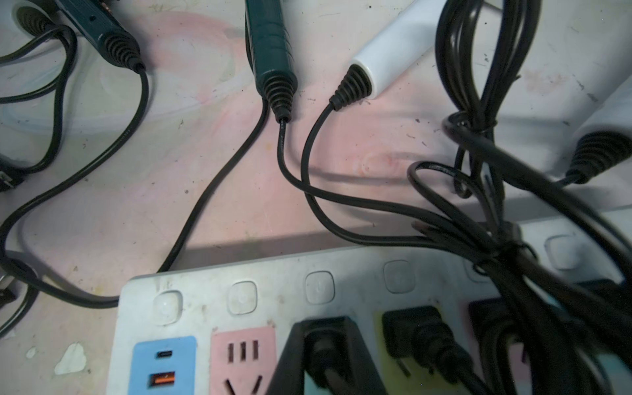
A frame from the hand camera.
Query: Tell me if the point at (182, 181) is nearer to the camera than 11 centimetres.
Result: Nope.
Query: The black plug at (323, 336) is how far from the camera?
Result: 8.1 centimetres.
Query: How far is the point at (408, 301) from where the picture was taken?
Result: 10.5 centimetres.
Query: From the viewpoint of this shot, is the point at (172, 308) under 20 centimetres away?
Result: Yep.
Query: From the camera, how far is the point at (179, 155)?
Result: 17.8 centimetres.
Query: the point at (250, 190) or the point at (370, 330) nearer to camera
Result: The point at (370, 330).
